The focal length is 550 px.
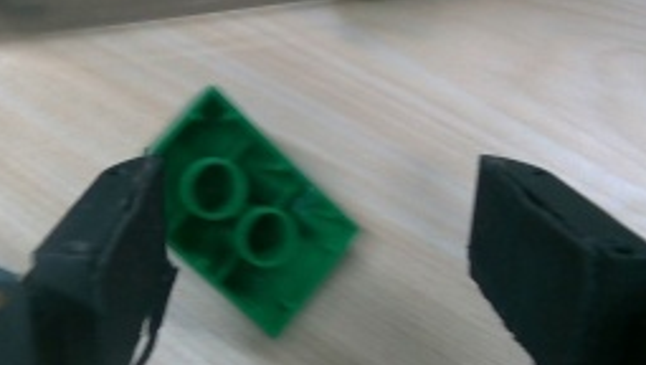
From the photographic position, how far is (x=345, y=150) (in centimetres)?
14.6

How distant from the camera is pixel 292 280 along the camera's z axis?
5.01 inches

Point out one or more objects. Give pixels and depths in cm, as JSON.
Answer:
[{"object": "tabletop", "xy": [624, 44], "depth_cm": 15.3}]

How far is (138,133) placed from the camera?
151 millimetres

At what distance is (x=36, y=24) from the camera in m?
0.162

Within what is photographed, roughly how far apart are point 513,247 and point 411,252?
4.8 centimetres

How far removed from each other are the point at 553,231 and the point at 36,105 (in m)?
0.144

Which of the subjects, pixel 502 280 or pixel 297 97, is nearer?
pixel 502 280

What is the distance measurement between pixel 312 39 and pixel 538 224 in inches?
3.86

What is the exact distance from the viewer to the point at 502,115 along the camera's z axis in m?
0.147

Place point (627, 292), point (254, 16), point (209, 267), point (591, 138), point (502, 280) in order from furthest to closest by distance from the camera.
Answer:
point (254, 16) → point (591, 138) → point (209, 267) → point (502, 280) → point (627, 292)

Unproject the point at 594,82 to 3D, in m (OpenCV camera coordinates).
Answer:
(0.070, -0.026, 0.149)

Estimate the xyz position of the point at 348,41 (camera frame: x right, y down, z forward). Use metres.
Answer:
(0.007, -0.041, 0.159)

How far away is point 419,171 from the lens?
0.142m

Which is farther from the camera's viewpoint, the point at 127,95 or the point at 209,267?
the point at 127,95

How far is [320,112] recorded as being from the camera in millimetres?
150

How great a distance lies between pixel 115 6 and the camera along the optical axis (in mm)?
160

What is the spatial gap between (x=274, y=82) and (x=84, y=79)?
0.191 ft
